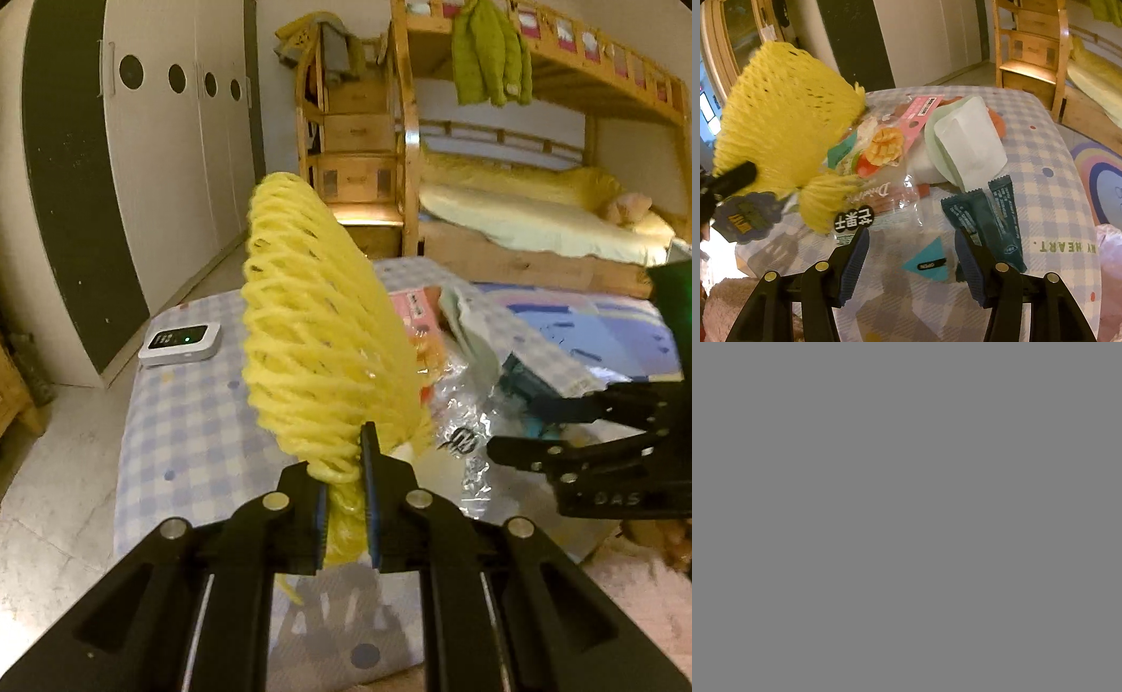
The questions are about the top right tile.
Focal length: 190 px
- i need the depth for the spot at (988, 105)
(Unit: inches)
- ~11.5 in
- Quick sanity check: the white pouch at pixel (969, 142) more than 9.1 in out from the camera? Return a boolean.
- False
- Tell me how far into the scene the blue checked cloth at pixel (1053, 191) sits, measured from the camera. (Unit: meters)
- ~0.148 m
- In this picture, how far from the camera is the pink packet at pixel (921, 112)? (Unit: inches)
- ~6.6 in
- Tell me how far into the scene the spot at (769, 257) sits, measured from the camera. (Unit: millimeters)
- ~148 mm
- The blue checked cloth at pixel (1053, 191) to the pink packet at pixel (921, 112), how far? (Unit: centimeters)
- ~15.5 cm
